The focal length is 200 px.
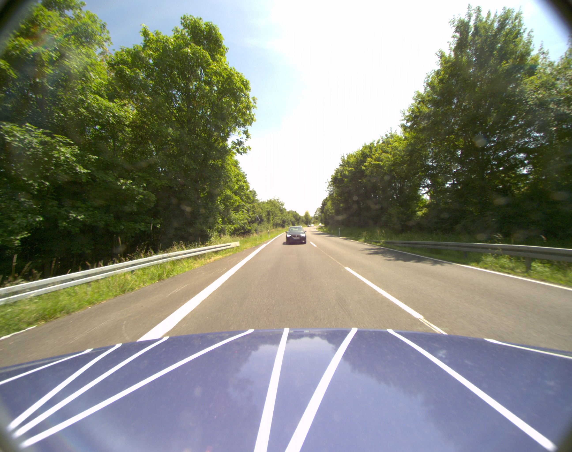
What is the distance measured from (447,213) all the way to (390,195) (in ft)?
27.4

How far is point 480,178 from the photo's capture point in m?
11.3

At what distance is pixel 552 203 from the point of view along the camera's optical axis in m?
8.33

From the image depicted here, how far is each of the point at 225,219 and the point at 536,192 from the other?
2260 cm

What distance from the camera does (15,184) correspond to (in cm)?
717

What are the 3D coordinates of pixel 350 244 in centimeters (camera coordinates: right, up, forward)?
(534, -136, 1687)

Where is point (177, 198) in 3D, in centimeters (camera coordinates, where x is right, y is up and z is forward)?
(-751, 200, 1375)

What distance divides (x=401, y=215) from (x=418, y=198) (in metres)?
2.03

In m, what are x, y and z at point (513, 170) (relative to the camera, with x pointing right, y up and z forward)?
(11.38, 2.88, 10.09)

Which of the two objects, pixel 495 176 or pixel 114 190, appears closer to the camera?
pixel 114 190

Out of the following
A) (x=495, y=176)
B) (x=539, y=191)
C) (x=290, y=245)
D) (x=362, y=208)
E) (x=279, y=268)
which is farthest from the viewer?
(x=362, y=208)

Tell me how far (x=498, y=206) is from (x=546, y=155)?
9.22 feet

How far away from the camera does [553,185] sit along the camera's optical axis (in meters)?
8.29

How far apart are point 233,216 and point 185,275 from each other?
14611 millimetres

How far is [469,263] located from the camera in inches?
290

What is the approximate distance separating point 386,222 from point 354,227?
50.2 ft

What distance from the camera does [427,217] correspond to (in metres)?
16.1

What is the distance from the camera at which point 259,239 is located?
78.6 feet

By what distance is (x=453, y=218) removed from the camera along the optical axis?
504 inches

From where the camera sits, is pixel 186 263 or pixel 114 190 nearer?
pixel 186 263

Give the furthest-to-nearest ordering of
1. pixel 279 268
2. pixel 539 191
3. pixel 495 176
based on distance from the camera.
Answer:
1. pixel 495 176
2. pixel 539 191
3. pixel 279 268

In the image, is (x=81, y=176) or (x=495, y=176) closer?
(x=81, y=176)

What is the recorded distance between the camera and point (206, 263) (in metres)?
10.1
